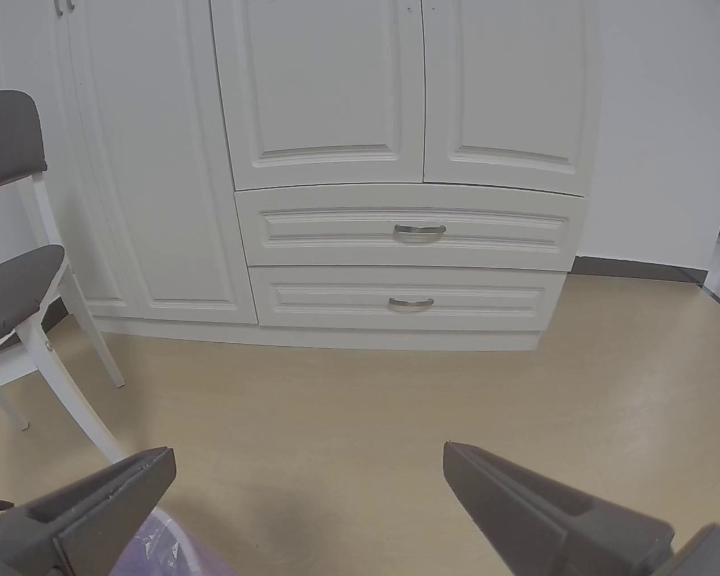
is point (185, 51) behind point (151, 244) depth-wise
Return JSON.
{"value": false}
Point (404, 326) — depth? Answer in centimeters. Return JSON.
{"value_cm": 76.4}
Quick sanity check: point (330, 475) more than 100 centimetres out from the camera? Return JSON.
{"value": false}
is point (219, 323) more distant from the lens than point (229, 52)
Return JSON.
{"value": true}
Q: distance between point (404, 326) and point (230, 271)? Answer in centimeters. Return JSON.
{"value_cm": 46.7}
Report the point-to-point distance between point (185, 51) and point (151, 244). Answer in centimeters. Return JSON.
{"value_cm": 47.5}
